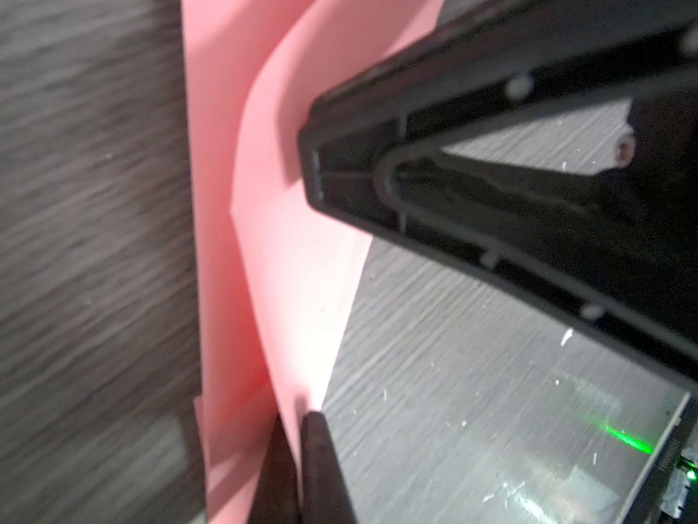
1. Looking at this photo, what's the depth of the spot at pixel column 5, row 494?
about 6.3 centimeters
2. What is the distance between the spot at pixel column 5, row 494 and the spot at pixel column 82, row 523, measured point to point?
about 1.6 centimeters
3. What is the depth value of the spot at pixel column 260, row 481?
about 7.4 centimeters
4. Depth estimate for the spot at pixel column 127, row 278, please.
about 6.6 centimeters
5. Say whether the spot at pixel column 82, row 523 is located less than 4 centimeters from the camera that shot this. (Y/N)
N
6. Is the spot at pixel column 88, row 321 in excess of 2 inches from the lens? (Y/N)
Y
